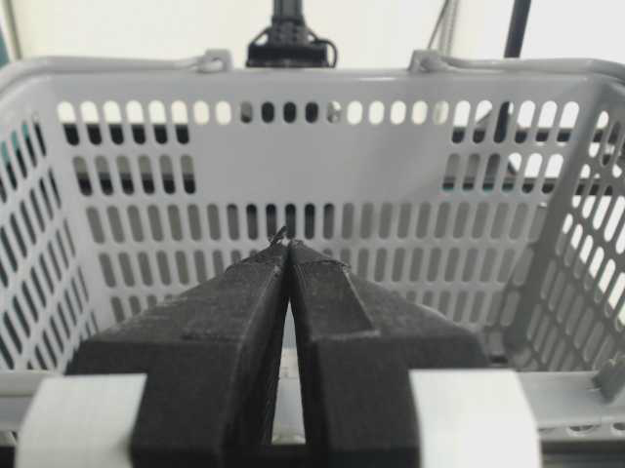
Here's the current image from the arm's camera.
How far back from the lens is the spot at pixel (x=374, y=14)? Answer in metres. Roughly 1.126 m from the viewpoint.
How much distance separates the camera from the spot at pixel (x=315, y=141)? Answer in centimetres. Its depth is about 43.7 cm.
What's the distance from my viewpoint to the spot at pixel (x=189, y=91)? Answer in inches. I'd say 16.0 in.
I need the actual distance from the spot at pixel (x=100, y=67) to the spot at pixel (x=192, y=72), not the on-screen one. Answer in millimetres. I get 58 mm.
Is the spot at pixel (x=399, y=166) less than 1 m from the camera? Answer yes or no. yes
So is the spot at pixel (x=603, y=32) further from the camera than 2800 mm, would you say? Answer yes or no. no
